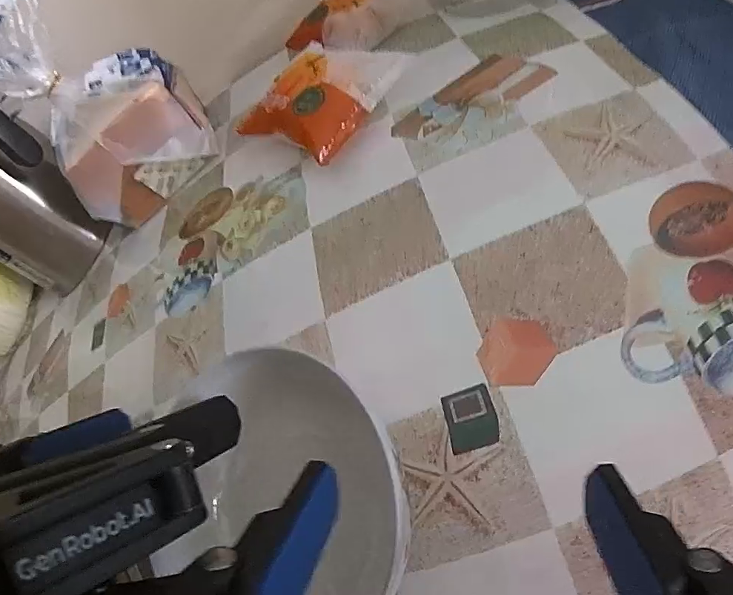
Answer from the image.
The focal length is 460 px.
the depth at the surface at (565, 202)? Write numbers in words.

One hundred ninety-three millimetres.

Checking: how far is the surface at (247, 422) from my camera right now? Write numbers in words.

One hundred seventy-six millimetres.

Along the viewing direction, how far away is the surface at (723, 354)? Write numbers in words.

One hundred thirty-two millimetres.

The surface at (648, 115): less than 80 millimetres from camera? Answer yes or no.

No.

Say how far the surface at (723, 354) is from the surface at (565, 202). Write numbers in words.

Ninety-nine millimetres.

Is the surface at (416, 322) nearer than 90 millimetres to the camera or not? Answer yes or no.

No.

